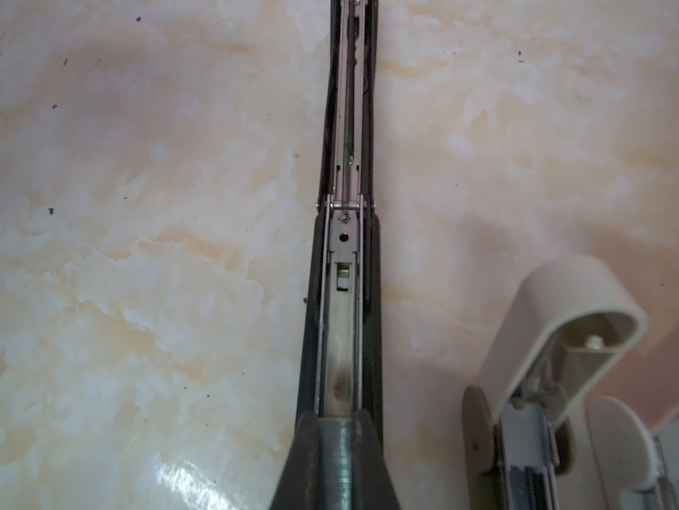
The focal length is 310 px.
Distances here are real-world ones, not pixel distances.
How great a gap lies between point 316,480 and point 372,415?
0.135ft

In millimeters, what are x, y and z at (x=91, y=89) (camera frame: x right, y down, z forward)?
(-168, -105, 205)

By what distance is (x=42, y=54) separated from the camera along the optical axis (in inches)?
8.69

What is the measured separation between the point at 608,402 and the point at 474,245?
7.2cm

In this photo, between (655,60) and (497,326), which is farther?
(655,60)

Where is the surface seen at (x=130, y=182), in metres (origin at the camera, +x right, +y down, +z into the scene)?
(-0.122, -0.040, 0.177)

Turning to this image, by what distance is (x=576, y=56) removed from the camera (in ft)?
0.60

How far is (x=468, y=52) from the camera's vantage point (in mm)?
190

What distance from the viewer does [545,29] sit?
0.19 m

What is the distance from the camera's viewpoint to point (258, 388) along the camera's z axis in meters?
0.14

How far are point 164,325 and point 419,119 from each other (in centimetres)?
16.8

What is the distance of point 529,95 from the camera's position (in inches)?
6.94

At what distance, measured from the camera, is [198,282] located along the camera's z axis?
154mm

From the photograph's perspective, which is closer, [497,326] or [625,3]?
[497,326]

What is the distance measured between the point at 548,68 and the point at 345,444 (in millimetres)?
213

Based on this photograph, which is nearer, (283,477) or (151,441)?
(283,477)

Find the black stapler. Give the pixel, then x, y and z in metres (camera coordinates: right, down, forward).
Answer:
(346, 311), at (0.003, 0.020, 0.118)

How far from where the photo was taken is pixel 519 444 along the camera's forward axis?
4.09 inches
